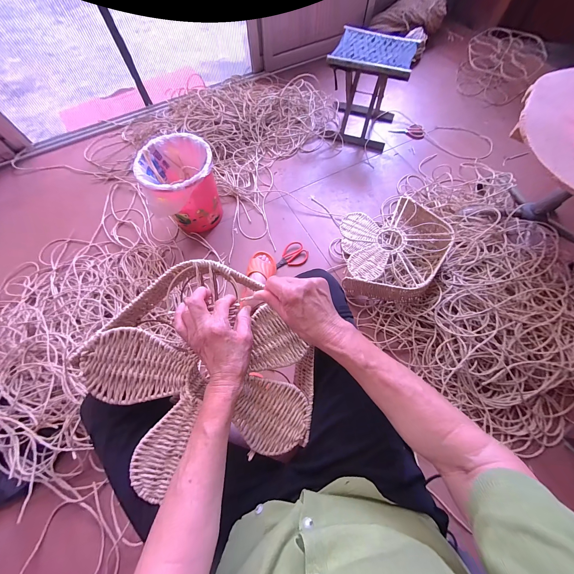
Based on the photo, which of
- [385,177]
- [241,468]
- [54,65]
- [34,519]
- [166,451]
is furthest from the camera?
[54,65]

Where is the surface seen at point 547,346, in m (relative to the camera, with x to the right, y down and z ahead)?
(0.702, 0.161, 0.669)

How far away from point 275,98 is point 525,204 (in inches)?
42.06

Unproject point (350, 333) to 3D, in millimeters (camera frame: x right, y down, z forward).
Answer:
(85, 63, 333)

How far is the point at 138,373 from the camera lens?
1.187 feet

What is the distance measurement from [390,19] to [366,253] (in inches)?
54.26

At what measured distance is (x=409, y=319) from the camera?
80.0 cm

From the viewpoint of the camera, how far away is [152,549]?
0.243m

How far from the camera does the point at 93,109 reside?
1.274 m

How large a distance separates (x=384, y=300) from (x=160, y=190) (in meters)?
0.796

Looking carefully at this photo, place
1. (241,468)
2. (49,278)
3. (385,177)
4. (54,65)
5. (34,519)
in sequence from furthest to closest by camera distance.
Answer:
(54,65) > (385,177) > (49,278) > (34,519) > (241,468)

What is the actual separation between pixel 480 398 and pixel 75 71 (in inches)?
106.33

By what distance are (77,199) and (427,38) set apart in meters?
1.860

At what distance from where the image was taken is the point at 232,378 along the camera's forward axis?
0.333 m

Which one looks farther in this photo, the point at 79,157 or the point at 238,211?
the point at 79,157

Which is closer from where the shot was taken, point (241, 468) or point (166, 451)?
point (166, 451)

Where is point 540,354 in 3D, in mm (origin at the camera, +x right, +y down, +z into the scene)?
(685, 181, 671)

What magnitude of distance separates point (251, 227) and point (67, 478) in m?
0.936

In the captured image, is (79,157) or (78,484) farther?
(79,157)

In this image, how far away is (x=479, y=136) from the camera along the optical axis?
113.1cm

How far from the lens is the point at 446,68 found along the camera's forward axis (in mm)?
1290

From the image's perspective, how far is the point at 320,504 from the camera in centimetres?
32.3

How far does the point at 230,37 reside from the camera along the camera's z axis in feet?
5.567
